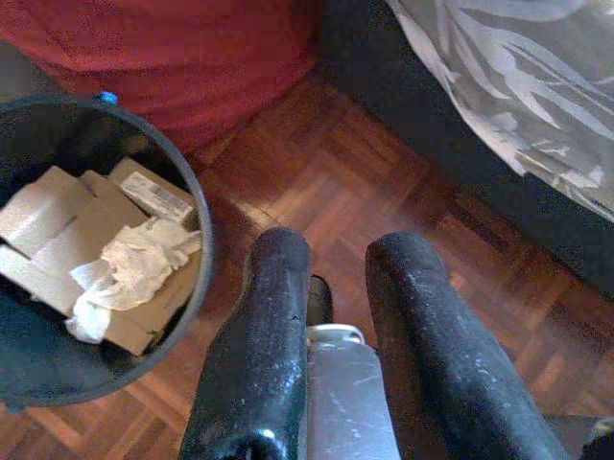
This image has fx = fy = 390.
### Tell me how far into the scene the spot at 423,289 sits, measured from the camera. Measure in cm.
7.1 centimetres

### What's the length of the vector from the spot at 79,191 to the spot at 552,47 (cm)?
53.0 centimetres

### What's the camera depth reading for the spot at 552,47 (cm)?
32.9 centimetres

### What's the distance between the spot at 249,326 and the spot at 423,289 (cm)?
3.2 centimetres

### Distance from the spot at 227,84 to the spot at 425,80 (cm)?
26.5 centimetres

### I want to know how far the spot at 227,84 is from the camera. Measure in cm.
53.5 centimetres

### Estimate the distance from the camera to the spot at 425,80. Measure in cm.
46.4 centimetres

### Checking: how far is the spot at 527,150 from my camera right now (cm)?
44.9 centimetres

